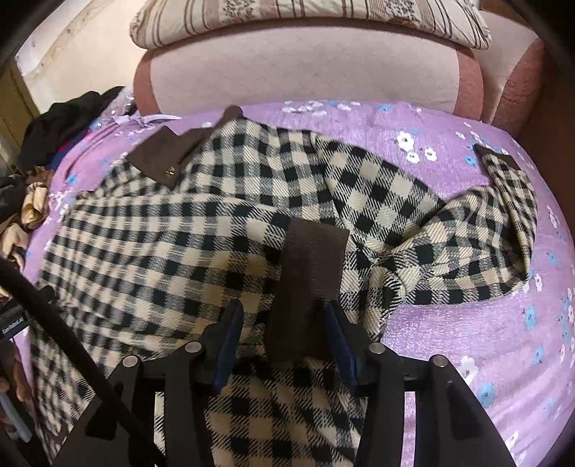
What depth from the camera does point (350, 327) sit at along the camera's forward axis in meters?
0.092

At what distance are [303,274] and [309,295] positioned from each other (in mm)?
13

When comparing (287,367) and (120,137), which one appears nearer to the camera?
(287,367)

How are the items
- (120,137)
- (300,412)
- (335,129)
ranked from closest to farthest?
(300,412) → (335,129) → (120,137)

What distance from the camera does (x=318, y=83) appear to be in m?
0.317

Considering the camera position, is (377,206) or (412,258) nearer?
(412,258)

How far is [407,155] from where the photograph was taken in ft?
0.695

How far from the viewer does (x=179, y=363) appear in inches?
2.59

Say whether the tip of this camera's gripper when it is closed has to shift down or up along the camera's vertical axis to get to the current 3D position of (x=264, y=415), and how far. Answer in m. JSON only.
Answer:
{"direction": "down", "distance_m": 0.063}

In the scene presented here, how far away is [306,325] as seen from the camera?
4.79 inches

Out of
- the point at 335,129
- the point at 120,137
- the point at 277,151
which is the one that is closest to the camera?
the point at 277,151

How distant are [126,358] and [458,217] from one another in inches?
7.76

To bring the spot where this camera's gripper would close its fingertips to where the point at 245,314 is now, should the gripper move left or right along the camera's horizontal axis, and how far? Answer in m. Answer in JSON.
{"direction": "left", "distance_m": 0.026}

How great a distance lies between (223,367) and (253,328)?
57mm

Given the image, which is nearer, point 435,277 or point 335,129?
point 435,277

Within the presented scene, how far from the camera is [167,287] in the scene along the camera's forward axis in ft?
0.472

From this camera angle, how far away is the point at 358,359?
0.072 m

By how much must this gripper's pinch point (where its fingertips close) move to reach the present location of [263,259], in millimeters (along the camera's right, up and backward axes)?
(-14, 28, -15)

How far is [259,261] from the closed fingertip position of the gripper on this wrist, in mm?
35

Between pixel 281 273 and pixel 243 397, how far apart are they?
83 millimetres

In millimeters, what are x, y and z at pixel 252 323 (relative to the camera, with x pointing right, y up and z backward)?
(-20, -48, -132)

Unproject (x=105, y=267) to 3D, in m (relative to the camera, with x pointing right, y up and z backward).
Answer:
(-0.175, -0.020, -0.163)

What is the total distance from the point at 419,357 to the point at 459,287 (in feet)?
0.197

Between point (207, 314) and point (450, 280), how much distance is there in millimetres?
176

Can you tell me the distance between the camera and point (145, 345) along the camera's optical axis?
12.5 centimetres

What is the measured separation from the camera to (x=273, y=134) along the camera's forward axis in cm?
19.9

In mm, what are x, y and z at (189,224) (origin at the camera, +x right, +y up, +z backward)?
(-75, 18, -163)
